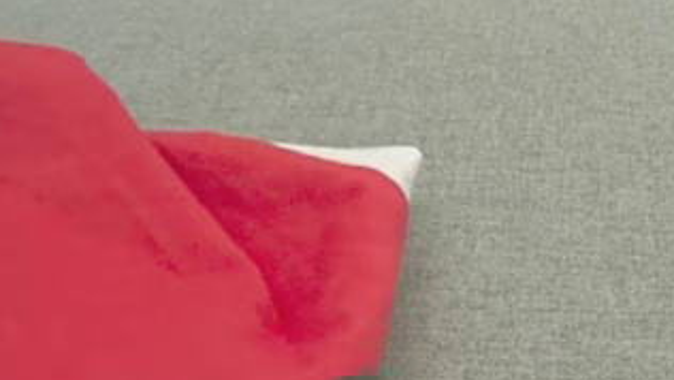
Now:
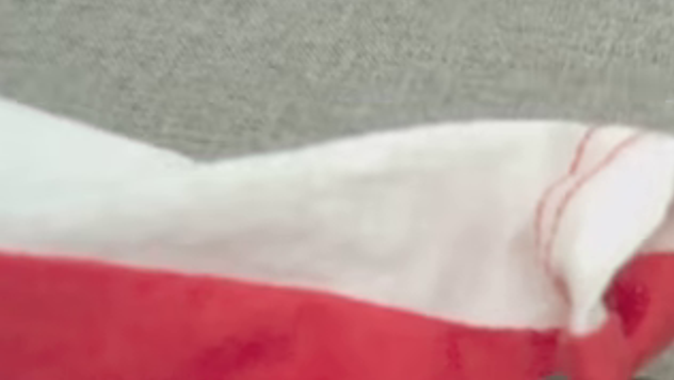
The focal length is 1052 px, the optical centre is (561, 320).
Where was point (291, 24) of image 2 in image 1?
out of view
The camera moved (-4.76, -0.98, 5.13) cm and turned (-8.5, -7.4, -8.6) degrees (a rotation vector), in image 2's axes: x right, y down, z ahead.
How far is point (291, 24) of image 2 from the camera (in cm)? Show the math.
In image 1: out of view, so can't triangulate
Estimated depth ~ 18.3 cm
